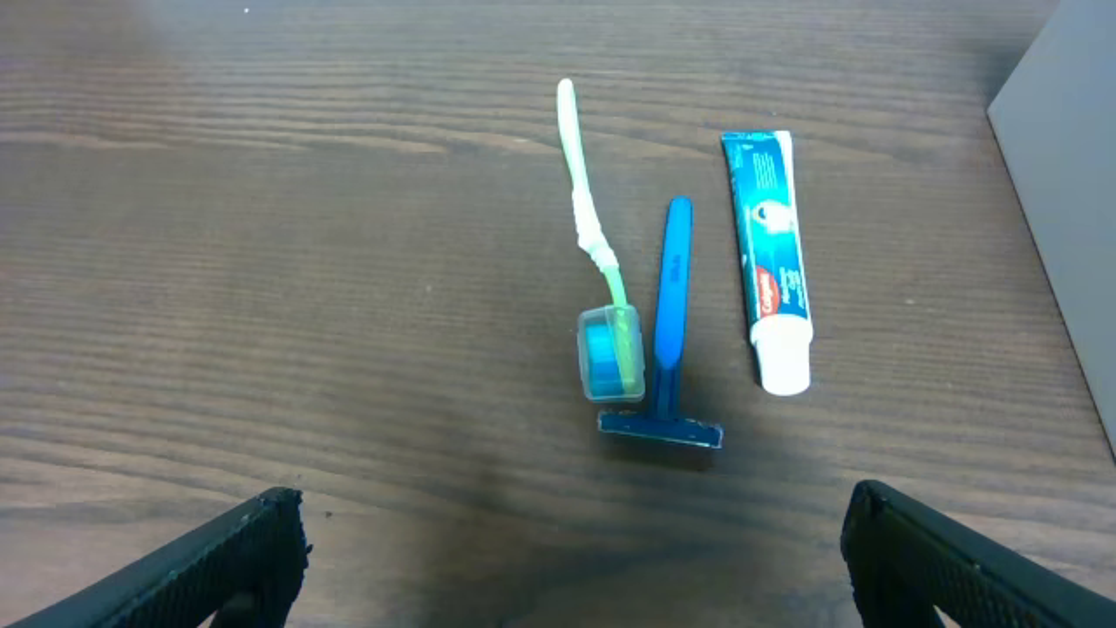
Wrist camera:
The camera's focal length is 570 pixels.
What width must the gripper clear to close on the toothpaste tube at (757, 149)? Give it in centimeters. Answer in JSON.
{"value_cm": 2}
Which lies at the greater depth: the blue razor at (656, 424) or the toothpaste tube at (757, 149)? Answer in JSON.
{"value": "toothpaste tube"}
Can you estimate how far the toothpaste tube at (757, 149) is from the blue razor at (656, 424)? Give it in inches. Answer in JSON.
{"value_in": 6}
